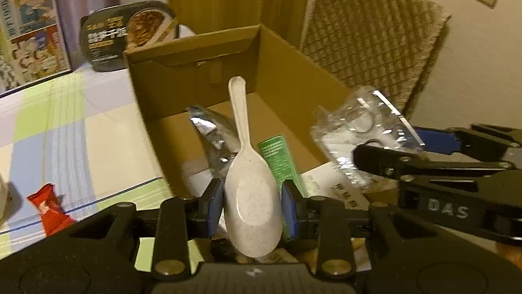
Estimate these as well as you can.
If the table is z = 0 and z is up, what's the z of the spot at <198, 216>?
20cm
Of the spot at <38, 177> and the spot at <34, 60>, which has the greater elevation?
the spot at <34, 60>
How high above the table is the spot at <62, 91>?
0cm
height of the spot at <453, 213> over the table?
21cm
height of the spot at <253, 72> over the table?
5cm
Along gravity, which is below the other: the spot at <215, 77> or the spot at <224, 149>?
the spot at <215, 77>
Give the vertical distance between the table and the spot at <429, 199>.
21cm
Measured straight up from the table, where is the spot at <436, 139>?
18cm
